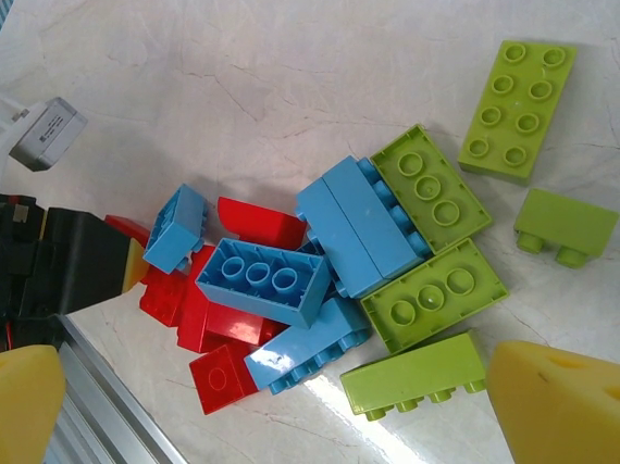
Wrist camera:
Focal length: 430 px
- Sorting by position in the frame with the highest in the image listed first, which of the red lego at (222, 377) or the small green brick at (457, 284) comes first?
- The small green brick.
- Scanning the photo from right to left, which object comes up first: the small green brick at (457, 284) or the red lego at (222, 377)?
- The small green brick.
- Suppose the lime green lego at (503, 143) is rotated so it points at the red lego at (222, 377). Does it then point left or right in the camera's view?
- Left.
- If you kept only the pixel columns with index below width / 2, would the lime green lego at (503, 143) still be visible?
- No.
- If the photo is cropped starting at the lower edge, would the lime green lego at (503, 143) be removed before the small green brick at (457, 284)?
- No.
